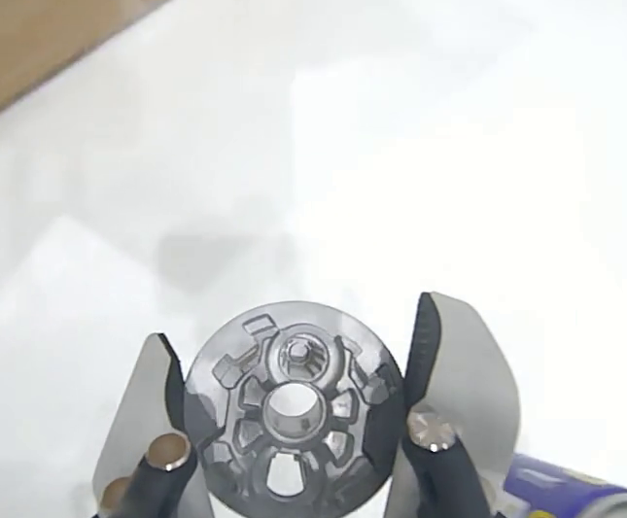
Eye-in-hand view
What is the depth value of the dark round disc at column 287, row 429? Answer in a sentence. The dark round disc at column 287, row 429 sits 9.7 centimetres from the camera.
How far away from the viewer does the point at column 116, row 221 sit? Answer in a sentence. The camera is separated from the point at column 116, row 221 by 21.5 centimetres.
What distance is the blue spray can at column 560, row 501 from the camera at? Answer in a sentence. The blue spray can at column 560, row 501 is at a depth of 14.0 centimetres.
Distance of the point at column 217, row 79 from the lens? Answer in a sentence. The distance between the camera and the point at column 217, row 79 comes out to 23.1 centimetres.
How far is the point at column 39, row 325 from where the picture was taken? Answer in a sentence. From the viewpoint of this photo, the point at column 39, row 325 is 20.3 centimetres away.
